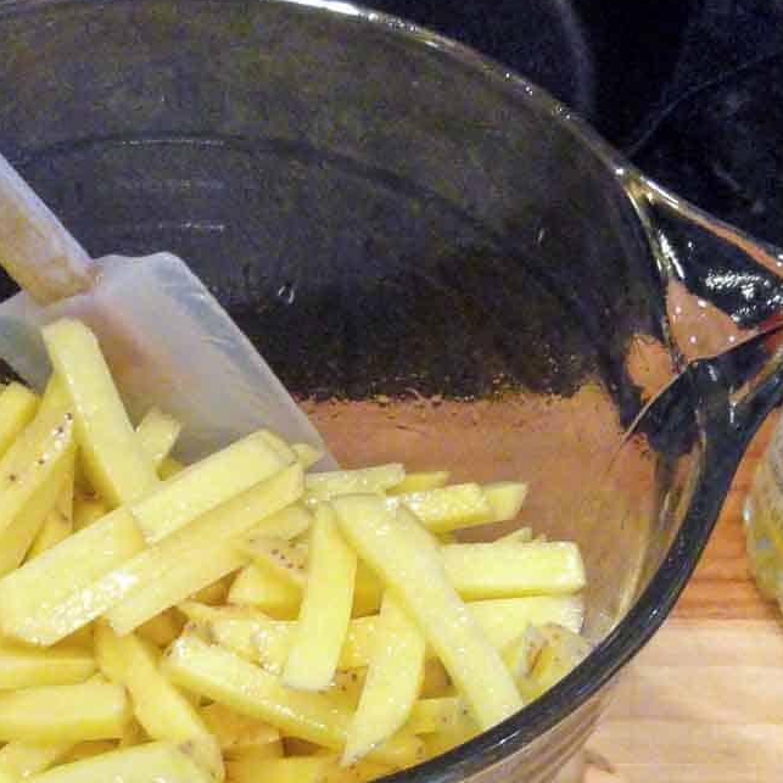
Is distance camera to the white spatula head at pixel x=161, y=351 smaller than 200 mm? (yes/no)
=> no
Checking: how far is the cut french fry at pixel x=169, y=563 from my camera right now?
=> 437 mm
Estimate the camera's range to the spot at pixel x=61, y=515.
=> 454 mm
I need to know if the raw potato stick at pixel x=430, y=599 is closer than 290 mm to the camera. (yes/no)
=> no
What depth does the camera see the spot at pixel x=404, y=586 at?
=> 431 mm
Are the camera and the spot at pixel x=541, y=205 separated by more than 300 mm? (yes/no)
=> yes
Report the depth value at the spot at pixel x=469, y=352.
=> 510 mm
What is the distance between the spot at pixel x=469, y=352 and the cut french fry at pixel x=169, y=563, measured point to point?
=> 106 mm
